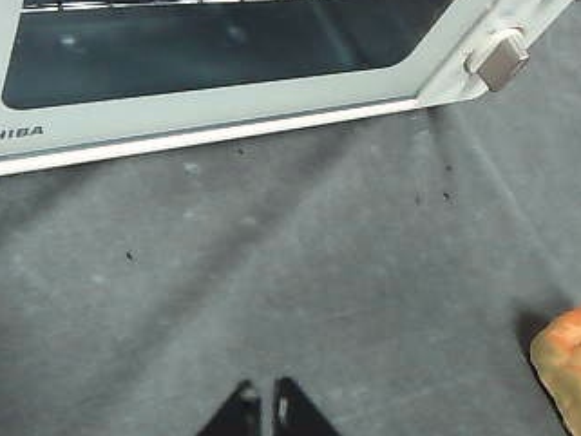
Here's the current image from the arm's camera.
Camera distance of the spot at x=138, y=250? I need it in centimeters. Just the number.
40.1
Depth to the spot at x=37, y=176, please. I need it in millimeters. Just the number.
398
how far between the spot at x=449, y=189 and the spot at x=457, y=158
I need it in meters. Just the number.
0.030
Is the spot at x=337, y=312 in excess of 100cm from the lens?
no
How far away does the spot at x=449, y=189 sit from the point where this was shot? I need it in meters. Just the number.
0.521
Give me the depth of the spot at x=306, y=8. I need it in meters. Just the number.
0.466
